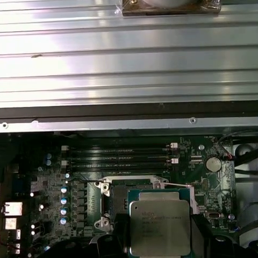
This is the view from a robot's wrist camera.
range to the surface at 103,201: 29 centimeters.
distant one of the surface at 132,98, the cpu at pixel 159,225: The surface at 132,98.
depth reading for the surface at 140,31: 34 centimeters.
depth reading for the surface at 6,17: 37 centimeters.
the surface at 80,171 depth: 30 centimeters.
